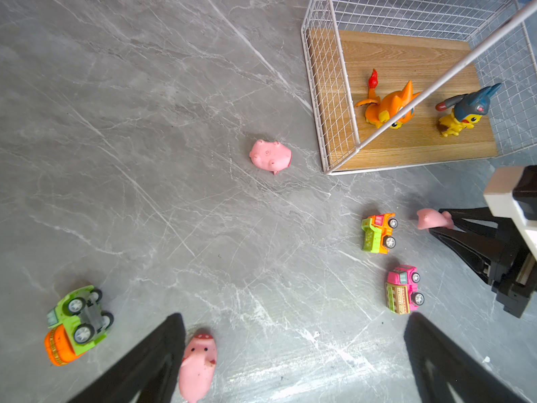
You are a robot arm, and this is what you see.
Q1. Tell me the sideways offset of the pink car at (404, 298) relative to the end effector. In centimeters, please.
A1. 12.8 to the right

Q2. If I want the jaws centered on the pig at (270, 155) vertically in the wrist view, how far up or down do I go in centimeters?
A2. 1.5 up

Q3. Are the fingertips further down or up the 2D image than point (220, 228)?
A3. down

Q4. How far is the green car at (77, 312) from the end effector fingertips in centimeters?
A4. 20.5

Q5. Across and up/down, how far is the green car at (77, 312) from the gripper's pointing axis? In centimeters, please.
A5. 17.9 to the left, 7.5 down

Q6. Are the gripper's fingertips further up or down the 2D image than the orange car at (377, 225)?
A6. down

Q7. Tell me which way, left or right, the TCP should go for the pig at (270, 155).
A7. left

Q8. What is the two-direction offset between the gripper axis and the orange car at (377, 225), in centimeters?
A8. 10.0 to the right, 6.2 down

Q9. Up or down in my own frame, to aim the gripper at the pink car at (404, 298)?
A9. down

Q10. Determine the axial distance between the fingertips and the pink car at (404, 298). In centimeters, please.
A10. 12.2

